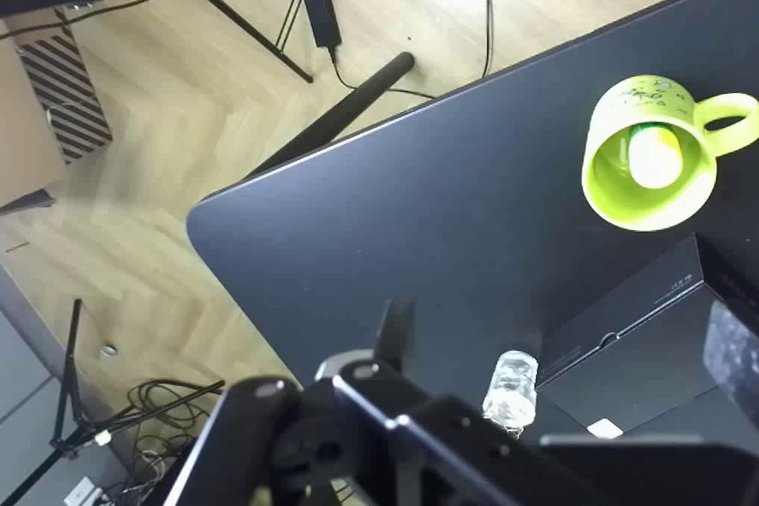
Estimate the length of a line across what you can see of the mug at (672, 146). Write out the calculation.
True span ~ 10.8 cm
Opposite edges: (655, 230), (685, 88)
Apparent span = sqrt((685 - 655)**2 + (230 - 88)**2) = 145 px
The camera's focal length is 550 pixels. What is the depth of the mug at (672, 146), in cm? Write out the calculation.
Distance from the camera = focal length * true span / apparent span = 550 * 10.8 / 145 = 41.0 cm
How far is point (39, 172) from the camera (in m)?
1.48
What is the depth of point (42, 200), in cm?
178.4
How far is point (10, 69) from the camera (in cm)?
133.4
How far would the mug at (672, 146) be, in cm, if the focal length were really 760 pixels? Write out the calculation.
Distance from the camera = focal length * true span / apparent span = 760 * 10.8 / 145 = 56.6 cm
